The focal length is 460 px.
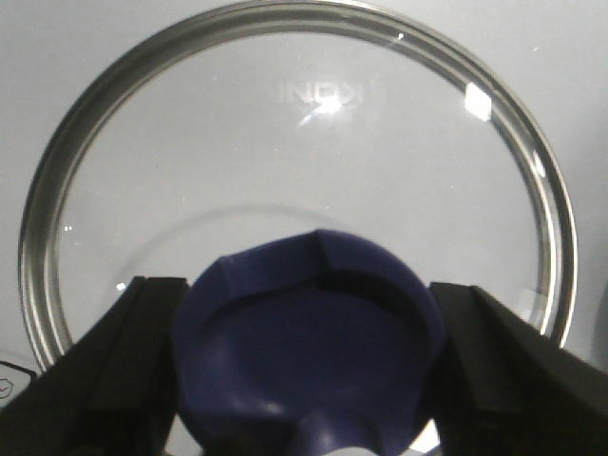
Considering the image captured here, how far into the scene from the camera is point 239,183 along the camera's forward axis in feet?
0.815

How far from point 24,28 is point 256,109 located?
0.420 ft

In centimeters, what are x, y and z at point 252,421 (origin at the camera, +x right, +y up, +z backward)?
(-1.0, -4.0, -8.7)

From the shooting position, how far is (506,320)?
0.090 meters

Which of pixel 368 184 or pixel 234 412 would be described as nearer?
pixel 234 412

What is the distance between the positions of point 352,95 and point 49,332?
177 mm

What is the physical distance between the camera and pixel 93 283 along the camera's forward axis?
0.242 metres

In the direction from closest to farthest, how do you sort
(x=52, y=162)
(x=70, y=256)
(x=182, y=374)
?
(x=182, y=374) → (x=52, y=162) → (x=70, y=256)

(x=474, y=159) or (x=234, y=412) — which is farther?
(x=474, y=159)

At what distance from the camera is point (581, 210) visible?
254mm

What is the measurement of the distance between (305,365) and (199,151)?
17.9cm

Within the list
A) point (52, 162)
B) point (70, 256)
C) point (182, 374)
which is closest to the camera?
point (182, 374)

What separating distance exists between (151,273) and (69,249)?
0.140 ft

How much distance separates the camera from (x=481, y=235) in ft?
0.827

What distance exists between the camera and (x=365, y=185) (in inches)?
9.84

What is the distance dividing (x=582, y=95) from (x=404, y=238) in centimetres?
12.3

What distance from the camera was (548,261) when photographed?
0.163 metres

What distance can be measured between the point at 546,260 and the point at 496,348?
0.090 meters

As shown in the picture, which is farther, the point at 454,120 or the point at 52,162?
the point at 454,120

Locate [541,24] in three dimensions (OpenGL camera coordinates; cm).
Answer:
(12.7, 9.8, -25.2)

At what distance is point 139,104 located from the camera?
0.809 feet

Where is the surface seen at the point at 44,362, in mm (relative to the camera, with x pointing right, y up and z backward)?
(-82, -49, -149)

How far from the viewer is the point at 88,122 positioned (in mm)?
149
